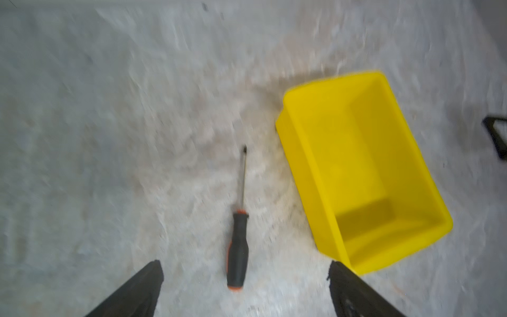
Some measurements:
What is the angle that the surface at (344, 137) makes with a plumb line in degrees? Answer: 89°
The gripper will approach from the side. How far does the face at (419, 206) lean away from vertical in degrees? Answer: 7°
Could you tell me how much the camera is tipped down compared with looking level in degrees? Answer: 73°
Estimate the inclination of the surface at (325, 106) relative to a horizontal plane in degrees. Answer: 67°
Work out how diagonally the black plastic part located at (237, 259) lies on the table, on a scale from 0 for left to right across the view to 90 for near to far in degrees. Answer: 83°
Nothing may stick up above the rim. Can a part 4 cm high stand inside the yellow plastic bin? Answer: yes
